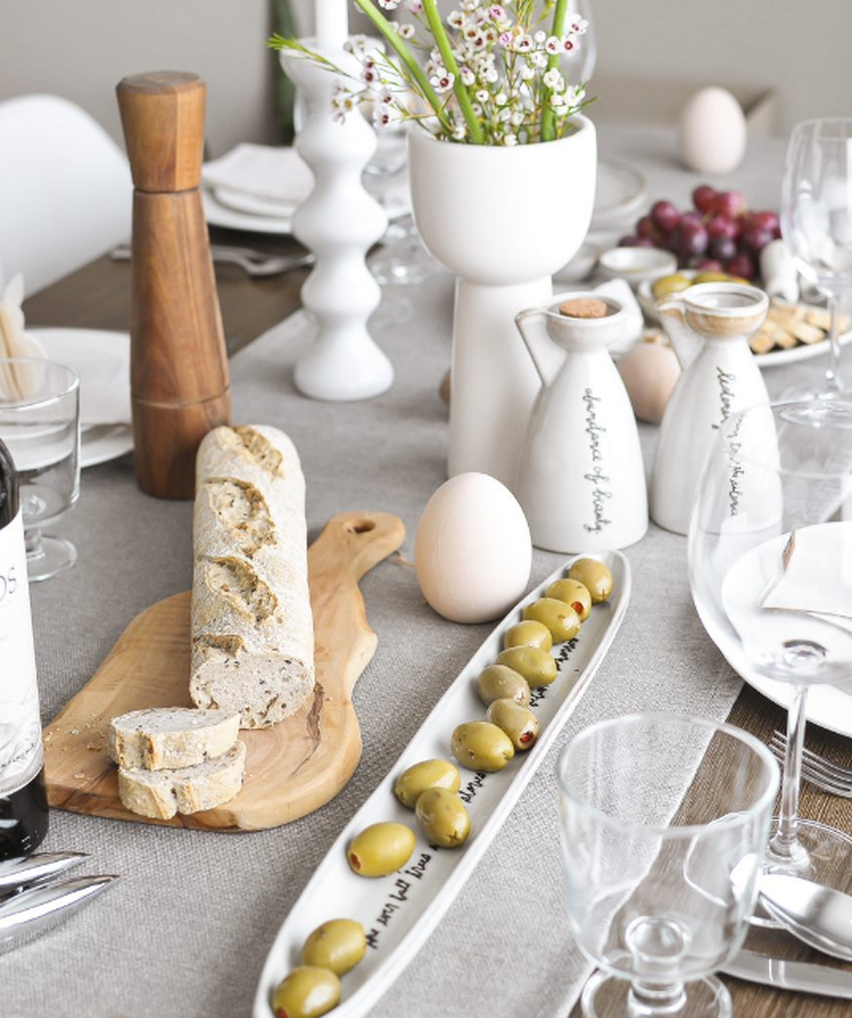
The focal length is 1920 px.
Prompt: How far does the white ceramic jug at (579, 436) sit from the white turned candlestick at (339, 240)?
Response: 23.5 cm

Prompt: Does the crusty bread loaf at (250, 576) measure less than 10 cm from side to side? (yes/no)
Response: yes

Prompt: Before I do anything, I need to know how wide the white ceramic jug at (579, 436) is.
Response: 5.3 cm

Prompt: is the white turned candlestick at (339, 240) over 3 cm wide
(yes/no)
Response: yes

Prompt: From end to end, how long is the wooden pepper grinder at (172, 285)?
Response: 21.5 cm

Prompt: What is the real-world size of the white ceramic jug at (579, 436) at its longest?
Response: 12.3 cm

Prompt: How far does the white turned candlestick at (339, 240) extend at its longest?
Response: 20.2 cm

